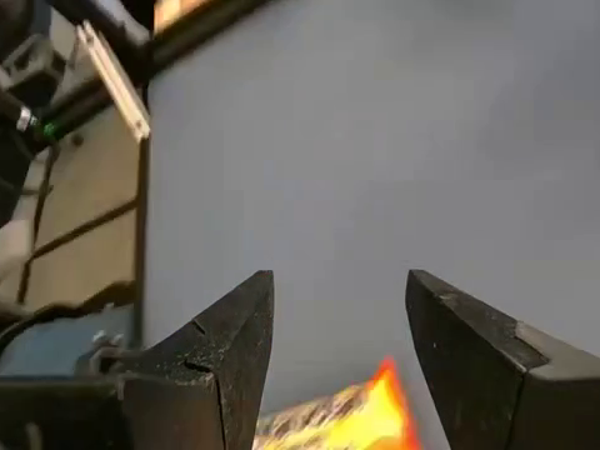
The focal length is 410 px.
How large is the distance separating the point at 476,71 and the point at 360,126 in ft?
0.346

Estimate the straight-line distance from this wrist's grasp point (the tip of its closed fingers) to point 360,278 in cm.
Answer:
20.4

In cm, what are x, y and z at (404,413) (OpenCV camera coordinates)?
(6.5, 11.7, 25.1)

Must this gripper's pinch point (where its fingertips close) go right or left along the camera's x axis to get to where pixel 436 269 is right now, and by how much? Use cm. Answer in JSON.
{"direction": "right", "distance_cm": 8.2}

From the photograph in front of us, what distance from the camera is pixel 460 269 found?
0.275 m

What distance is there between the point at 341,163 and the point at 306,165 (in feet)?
0.118

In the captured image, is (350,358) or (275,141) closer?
(350,358)

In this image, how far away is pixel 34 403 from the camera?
1.43 inches

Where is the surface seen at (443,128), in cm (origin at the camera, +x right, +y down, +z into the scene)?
(11.6, -7.8, 32.6)

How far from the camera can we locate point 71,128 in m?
0.654

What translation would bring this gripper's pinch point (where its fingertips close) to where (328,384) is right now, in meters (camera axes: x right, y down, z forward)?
(0.006, 0.095, 0.180)

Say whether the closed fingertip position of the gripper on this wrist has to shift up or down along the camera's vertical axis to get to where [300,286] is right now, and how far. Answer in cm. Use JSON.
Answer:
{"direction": "down", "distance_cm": 3.2}

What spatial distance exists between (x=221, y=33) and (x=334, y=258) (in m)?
0.386

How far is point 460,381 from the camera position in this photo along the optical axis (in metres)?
0.078

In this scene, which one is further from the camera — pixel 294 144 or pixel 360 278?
pixel 294 144

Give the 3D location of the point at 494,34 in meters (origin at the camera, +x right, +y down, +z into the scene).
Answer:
(0.165, -0.161, 0.338)

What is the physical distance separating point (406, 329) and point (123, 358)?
0.248 metres

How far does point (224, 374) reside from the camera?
0.206 feet

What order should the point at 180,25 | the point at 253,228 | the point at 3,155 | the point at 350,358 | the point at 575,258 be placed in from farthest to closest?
the point at 3,155 > the point at 180,25 > the point at 253,228 > the point at 350,358 > the point at 575,258

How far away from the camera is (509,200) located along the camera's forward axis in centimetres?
27.7

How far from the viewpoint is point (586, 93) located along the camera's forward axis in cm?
28.0

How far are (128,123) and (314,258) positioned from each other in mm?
345

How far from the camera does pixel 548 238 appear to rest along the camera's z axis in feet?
0.840

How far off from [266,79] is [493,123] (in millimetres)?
258

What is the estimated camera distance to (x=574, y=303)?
23.5 centimetres

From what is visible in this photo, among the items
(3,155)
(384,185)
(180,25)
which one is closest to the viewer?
(384,185)
